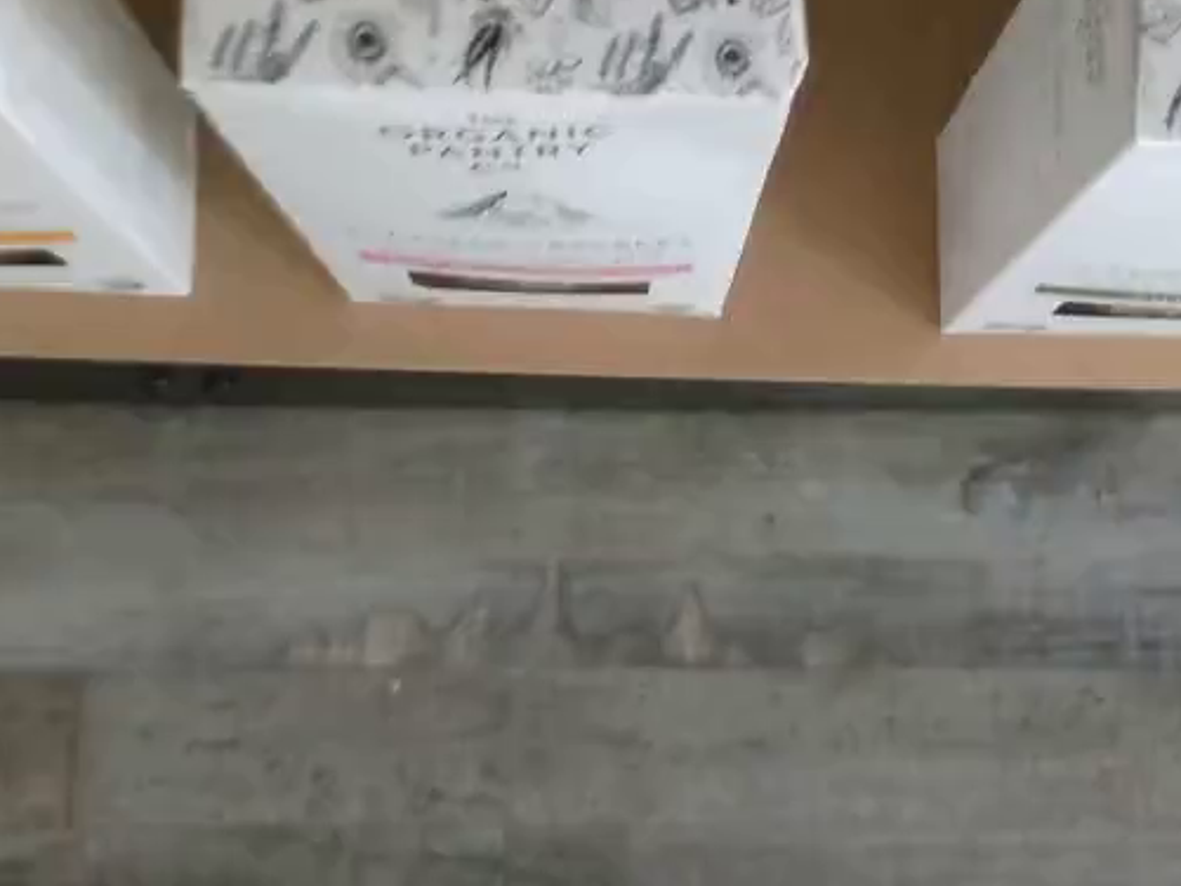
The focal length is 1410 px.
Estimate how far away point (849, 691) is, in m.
0.512
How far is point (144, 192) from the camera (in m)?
0.406
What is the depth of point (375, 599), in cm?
51.2
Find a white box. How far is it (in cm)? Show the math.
Position in the image: (505, 97)
Edge pixels: (199, 101), (790, 101)
Size in the image = 790 - 199 = 591 px
True size ~ 11.8 cm
Distance from the camera = focal length * true size / size in the image = 1410 * 11.8 / 591 = 28.2 cm
